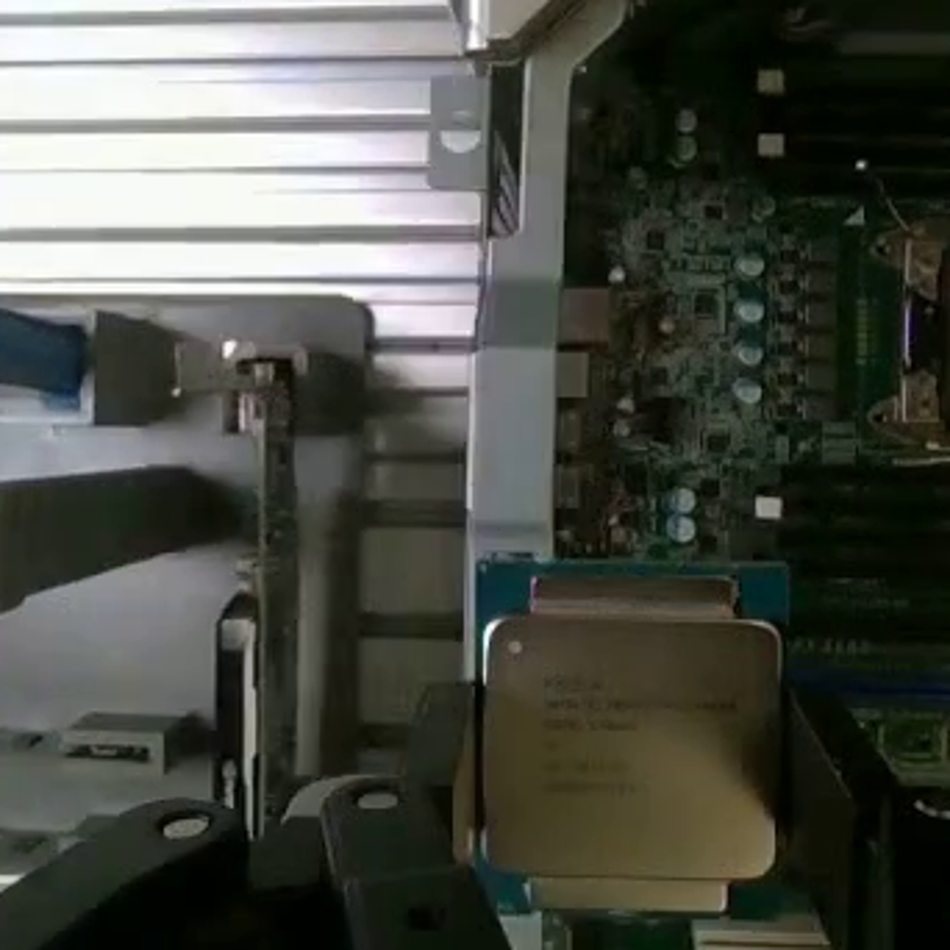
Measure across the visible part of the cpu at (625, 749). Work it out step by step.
Real size ≈ 4.4 cm
Opposite edges: (622, 909), (630, 565)
Size in pixels = sqrt((630 - 622)^2 + (909 - 565)^2) = 344 px
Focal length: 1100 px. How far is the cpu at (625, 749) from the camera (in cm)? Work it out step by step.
Distance from the camera = focal length * real size / size in pixels = 1100 * 4.4 / 344 = 14.1 cm
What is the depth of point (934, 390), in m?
0.360
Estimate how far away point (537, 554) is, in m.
0.215
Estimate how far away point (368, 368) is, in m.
0.390
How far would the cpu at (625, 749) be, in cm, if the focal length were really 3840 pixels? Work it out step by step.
Distance from the camera = focal length * real size / size in pixels = 3840 * 4.4 / 344 = 49.1 cm
